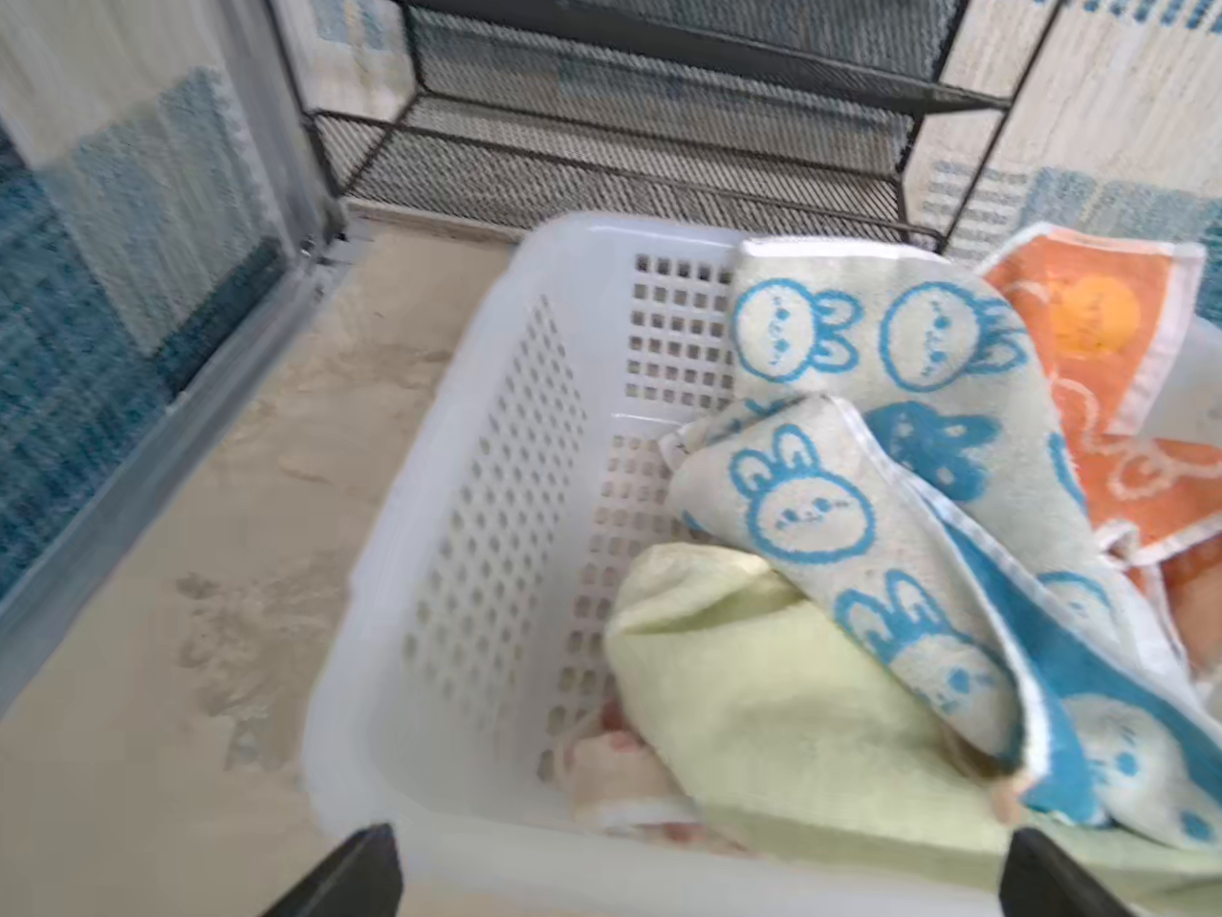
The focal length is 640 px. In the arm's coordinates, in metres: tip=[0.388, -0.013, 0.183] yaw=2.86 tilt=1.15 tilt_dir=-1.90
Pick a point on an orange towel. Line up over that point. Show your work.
Orange towel: pixel (1199, 516)
Where the gripper would land: (658, 869)
Gap right in the image ≈ 0.213 m
Gap up in the image ≈ 0.115 m
Image right, in the arm's axes = (cos(yaw), sin(yaw)) = (cos(2.86), sin(2.86)) = (-0.961, 0.278)
Image up, in the arm's axes = (-sin(yaw), cos(yaw)) = (-0.278, -0.961)
Move = gap right × image right + gap up × image up = 0.213 × (-0.961, 0.278) + 0.115 × (-0.278, -0.961) = (-0.237, -0.051) m
Goal = tip + move = (0.388, -0.013) + (-0.237, -0.051) = (0.151, -0.064) m
Distance to move = √((-0.237)² + (-0.051)²) = 0.242 m
Lined up before moving (within 0.02 m)? 0.242 ≥ 0.02, so no
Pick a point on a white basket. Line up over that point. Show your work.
White basket: pixel (466, 668)
Where the gripper would land: (658, 869)
Gap right in the image ≈ -0.063 m
Gap up in the image ≈ 0.061 m
Image right, in the arm's axes = (cos(yaw), sin(yaw)) = (cos(2.86), sin(2.86)) = (-0.961, 0.278)
Image up, in the arm's axes = (-sin(yaw), cos(yaw)) = (-0.278, -0.961)
Move = gap right × image right + gap up × image up = -0.063 × (-0.961, 0.278) + 0.061 × (-0.278, -0.961) = (0.044, -0.076) m
Goal = tip + move = (0.388, -0.013) + (0.044, -0.076) = (0.432, -0.089) m
Distance to move = √(0.044² + (-0.076)²) = 0.088 m
Lined up before moving (within 0.02 m)? 0.088 ≥ 0.02, so no
